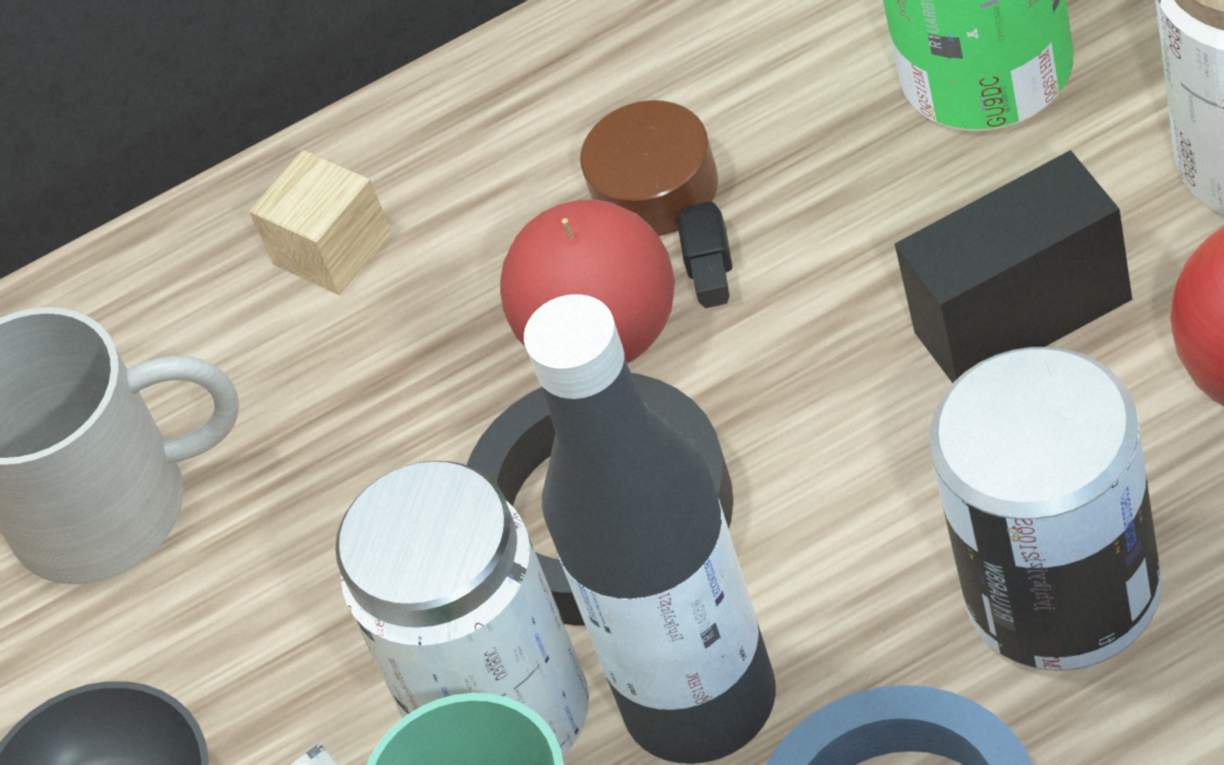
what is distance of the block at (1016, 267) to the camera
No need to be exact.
Its depth is about 1.3 m.

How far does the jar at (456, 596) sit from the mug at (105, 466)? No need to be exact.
Looks like 0.2 m.

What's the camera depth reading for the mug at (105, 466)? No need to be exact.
The camera is 1.4 m from the mug at (105, 466).

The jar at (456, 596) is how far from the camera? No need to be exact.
Somewhere near 1.2 m.

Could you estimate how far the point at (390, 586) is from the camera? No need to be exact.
The depth is 1.2 m.

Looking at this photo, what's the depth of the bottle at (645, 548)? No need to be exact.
Its depth is about 1.2 m.

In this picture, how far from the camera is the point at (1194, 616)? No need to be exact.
1.3 m from the camera.

